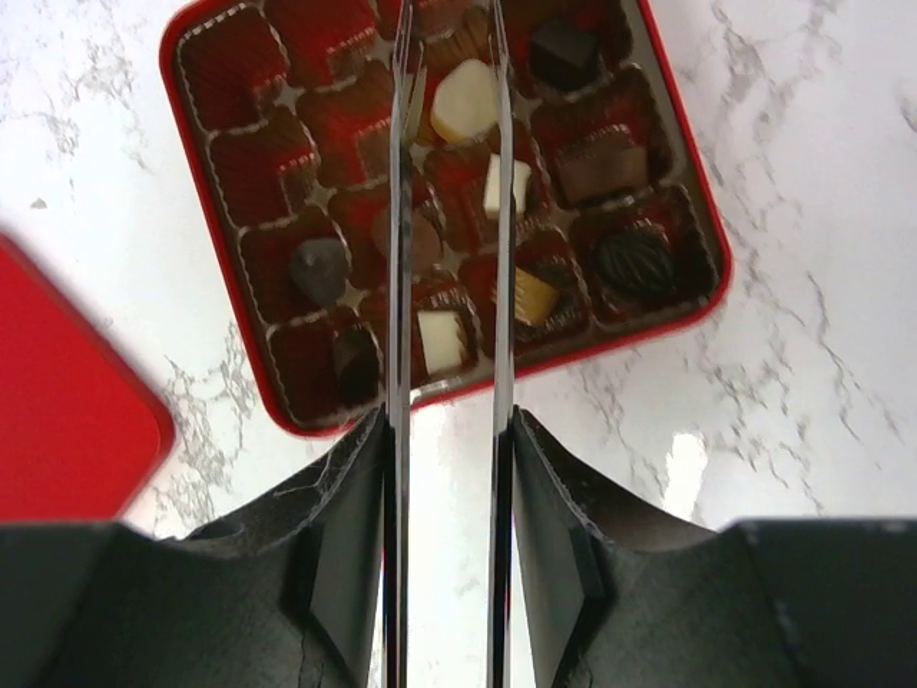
<question>Reading the objects left to right like words in a sentence, does the chocolate at pixel (562,49) come before or after the red lid at pixel (88,430)?</question>
<answer>After</answer>
<question>If you extend the line from the chocolate at pixel (562,49) through the red lid at pixel (88,430) beyond the red lid at pixel (88,430), does it keep heading left or right horizontally?</question>
<answer>Left</answer>
